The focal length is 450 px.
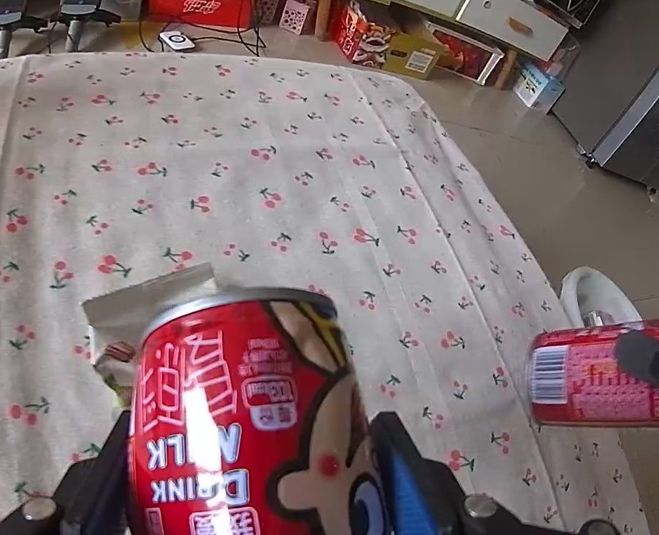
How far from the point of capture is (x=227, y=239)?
0.824 ft

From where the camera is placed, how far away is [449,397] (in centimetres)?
24.5

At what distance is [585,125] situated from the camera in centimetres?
148.5

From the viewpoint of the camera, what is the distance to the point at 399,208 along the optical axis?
1.056 feet

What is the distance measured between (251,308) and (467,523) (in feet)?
0.195

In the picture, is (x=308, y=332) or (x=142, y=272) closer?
(x=308, y=332)

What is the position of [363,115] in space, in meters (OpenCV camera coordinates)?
(0.033, -0.134, 0.379)

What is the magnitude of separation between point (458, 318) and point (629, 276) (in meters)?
1.223

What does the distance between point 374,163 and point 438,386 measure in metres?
0.178

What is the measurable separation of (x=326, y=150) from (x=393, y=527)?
11.18 inches

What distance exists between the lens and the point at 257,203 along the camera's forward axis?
27.5 cm

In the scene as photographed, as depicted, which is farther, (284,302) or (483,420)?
(483,420)

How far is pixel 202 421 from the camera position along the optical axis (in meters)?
0.075

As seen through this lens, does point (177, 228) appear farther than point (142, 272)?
Yes

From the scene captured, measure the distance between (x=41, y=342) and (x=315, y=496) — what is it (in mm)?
167

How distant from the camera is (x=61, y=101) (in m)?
0.267

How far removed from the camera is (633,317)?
439 millimetres

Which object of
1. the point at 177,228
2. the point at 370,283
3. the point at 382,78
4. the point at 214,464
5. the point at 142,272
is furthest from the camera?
the point at 382,78

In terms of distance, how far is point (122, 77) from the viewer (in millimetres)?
303

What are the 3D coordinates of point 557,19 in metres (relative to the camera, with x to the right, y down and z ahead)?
(0.837, -0.879, 1.246)

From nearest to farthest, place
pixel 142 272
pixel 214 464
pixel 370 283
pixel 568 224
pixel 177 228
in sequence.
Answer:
pixel 214 464 → pixel 142 272 → pixel 177 228 → pixel 370 283 → pixel 568 224

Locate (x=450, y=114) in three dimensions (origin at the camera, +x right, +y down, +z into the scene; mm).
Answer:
(359, -440, 1205)

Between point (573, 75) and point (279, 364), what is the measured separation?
189.9cm
